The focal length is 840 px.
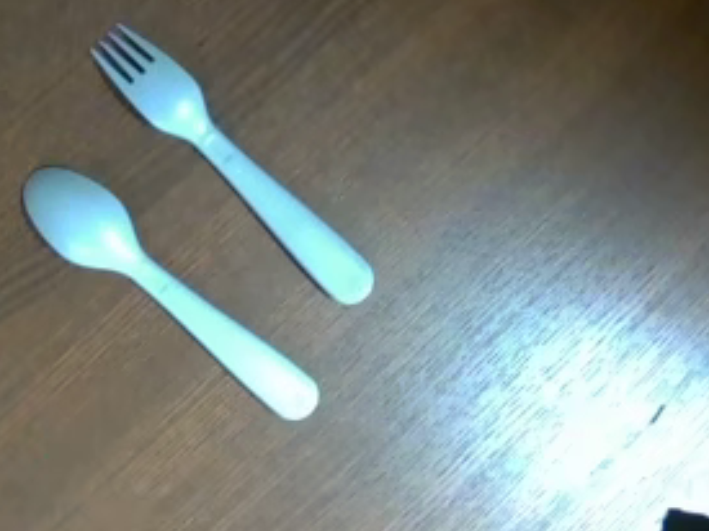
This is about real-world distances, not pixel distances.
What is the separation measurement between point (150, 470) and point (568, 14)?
0.919 feet

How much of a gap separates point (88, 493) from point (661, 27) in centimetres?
33.8

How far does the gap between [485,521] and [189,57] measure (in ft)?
0.843

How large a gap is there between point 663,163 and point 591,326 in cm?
8.3

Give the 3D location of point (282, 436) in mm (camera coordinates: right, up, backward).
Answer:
(-34, -78, -382)

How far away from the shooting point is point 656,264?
0.427 m

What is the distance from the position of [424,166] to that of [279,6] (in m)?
0.096

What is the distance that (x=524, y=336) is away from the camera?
0.411 meters

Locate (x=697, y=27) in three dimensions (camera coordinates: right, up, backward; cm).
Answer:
(15.6, 11.1, -42.0)

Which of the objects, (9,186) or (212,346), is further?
(212,346)

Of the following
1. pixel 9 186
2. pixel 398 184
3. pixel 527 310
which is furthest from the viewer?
pixel 527 310

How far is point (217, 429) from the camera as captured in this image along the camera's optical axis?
1.224ft

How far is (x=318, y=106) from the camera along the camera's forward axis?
1.218ft

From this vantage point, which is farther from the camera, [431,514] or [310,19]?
[431,514]

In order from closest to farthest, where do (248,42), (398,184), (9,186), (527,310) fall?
(9,186), (248,42), (398,184), (527,310)

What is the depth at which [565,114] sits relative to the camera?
40.6cm

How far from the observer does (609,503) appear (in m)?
0.434

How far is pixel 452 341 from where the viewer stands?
1.317 ft

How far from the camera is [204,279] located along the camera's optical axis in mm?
364

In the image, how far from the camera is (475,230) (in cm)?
39.9

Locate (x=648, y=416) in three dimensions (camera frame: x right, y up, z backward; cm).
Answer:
(13.9, -7.3, -43.5)

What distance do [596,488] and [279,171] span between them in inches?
8.63
